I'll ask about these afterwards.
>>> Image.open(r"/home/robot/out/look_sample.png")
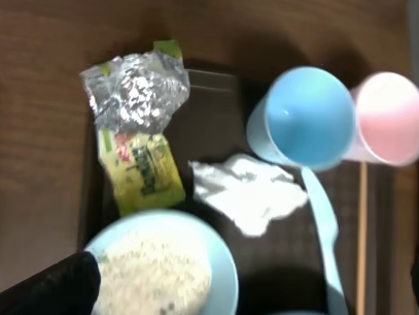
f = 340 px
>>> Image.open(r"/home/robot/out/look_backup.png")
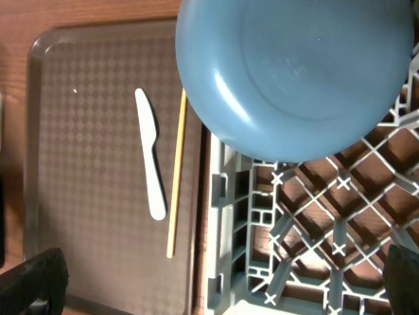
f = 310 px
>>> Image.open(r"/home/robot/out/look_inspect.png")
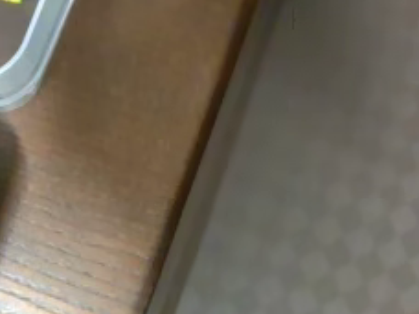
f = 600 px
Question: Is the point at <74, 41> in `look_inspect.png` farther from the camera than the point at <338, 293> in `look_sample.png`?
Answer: No.

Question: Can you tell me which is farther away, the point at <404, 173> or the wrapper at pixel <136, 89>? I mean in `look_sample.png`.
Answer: The point at <404, 173>.

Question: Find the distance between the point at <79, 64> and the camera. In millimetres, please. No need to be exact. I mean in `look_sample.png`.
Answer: 296 mm.

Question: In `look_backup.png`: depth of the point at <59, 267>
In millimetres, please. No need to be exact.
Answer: 88 mm.

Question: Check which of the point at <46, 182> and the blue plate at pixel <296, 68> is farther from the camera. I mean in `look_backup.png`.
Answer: The point at <46, 182>.

